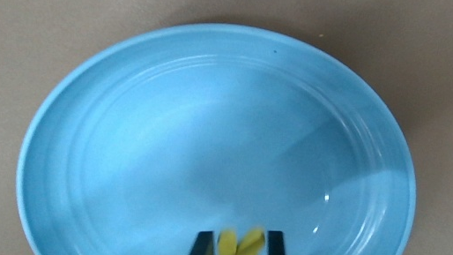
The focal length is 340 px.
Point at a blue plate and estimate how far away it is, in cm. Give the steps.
Position in the image: (190, 129)
Edge pixels: (19, 162), (408, 152)
Size in the image = √((408 − 19)² + (162 − 152)²) = 389 px
Actual size ≈ 18.0 cm
Depth = focal length × actual size / size in the image = 340 × 18.0 / 389 = 15.7 cm
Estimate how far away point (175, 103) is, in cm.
16.6
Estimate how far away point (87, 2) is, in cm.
15.6
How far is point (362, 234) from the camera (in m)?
0.19
